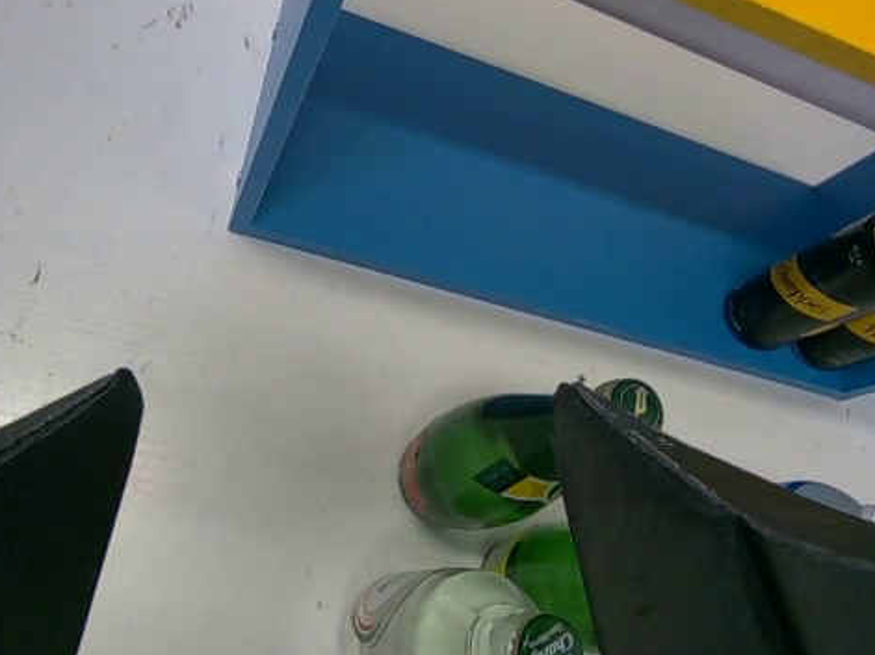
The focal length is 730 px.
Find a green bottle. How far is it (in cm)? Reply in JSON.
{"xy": [480, 470], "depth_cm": 35.1}
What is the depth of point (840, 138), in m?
0.709
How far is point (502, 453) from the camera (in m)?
0.339
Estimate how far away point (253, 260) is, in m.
0.453
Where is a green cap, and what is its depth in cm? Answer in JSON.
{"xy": [547, 648], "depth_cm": 25.7}
